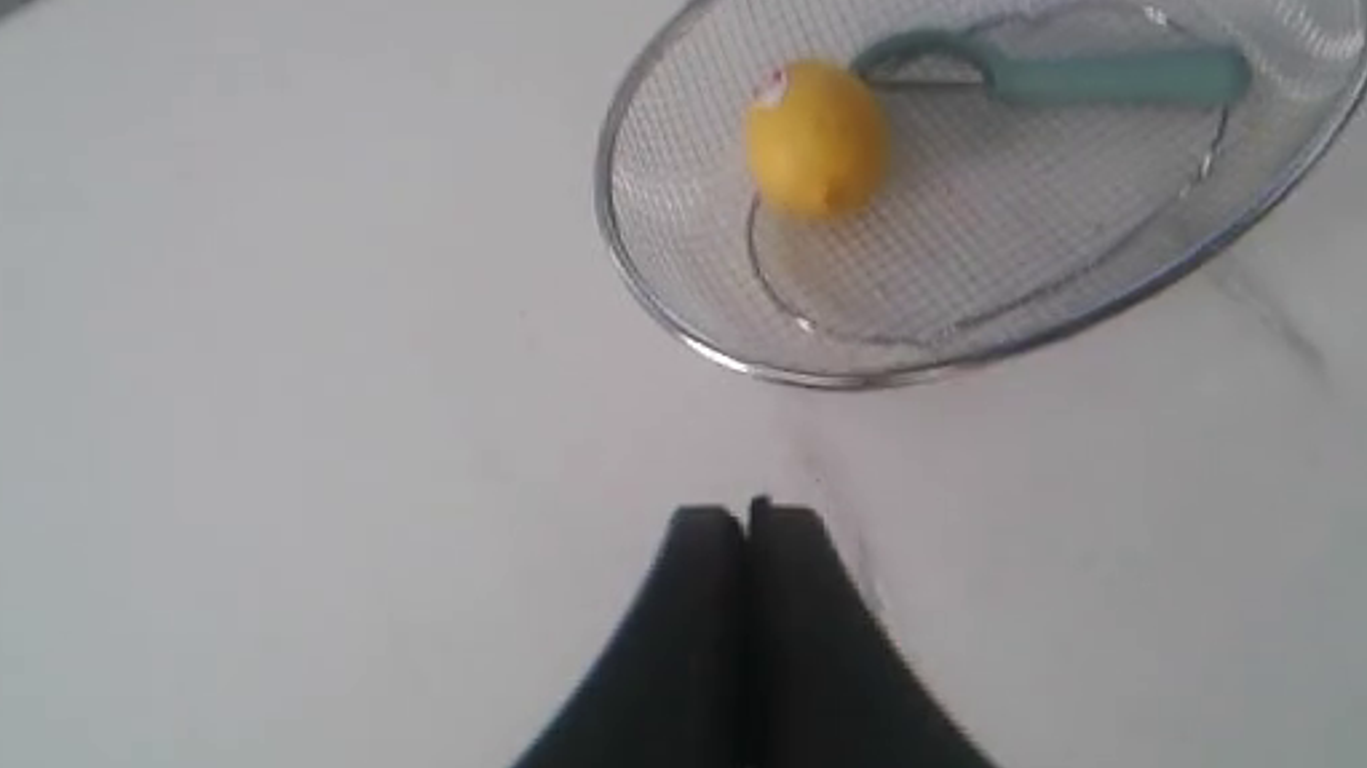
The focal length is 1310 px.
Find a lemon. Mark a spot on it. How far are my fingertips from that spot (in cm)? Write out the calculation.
Where the fingertips would meet: at (744, 602), depth ≈ 12.0 cm
Lemon: at (817, 121), depth ≈ 48.4 cm
Forward = object depth - fingertip depth = 48.4 - 12.0 = 36.4 cm
Right of the fingertips ≈ 3.2 cm
Down from the fingertips ≈ -8.0 cm
Straight-line distance = sqrt(forward^2 + right^2 + down^2) = sqrt(36.4^2 + 3.2^2 + (-8.0)^2) = 37.4 cm
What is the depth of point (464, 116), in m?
0.612
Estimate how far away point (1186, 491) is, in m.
0.451
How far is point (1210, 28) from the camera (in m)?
0.545
